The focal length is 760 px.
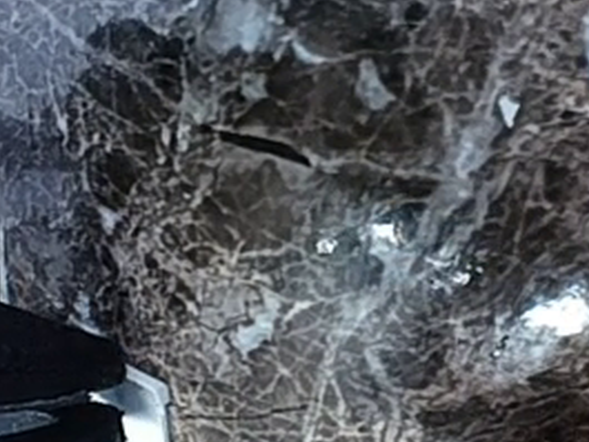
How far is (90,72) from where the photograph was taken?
0.438ft

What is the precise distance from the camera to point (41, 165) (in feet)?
0.499

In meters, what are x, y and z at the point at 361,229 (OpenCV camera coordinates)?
(0.009, 0.001, 0.107)

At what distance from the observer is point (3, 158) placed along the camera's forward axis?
16.1 cm

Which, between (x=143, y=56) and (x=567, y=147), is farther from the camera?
(x=143, y=56)

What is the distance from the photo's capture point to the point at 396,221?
10.3 centimetres

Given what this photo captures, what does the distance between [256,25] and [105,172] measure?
0.047 meters

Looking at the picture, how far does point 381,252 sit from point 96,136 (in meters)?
0.061

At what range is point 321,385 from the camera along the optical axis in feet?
0.397

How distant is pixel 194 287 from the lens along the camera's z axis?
13.3 centimetres

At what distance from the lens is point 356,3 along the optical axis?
97 millimetres

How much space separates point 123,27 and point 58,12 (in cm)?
1.9

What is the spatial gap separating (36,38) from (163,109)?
0.124 feet

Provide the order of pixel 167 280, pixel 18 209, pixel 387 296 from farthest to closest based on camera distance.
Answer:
pixel 18 209
pixel 167 280
pixel 387 296

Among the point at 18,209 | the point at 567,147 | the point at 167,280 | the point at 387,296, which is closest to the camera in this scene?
the point at 567,147

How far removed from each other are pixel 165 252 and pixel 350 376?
4.1cm

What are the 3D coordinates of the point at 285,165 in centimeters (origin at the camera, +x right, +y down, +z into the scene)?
(-0.1, -0.8, 11.2)

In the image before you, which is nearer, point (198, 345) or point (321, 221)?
point (321, 221)

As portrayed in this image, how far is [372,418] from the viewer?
11.6 cm

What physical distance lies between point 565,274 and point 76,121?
0.308ft

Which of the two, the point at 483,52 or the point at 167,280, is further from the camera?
the point at 167,280

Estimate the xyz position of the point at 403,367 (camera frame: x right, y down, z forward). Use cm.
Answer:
(1.6, 2.2, 11.0)

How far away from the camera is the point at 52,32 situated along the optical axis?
5.41 inches
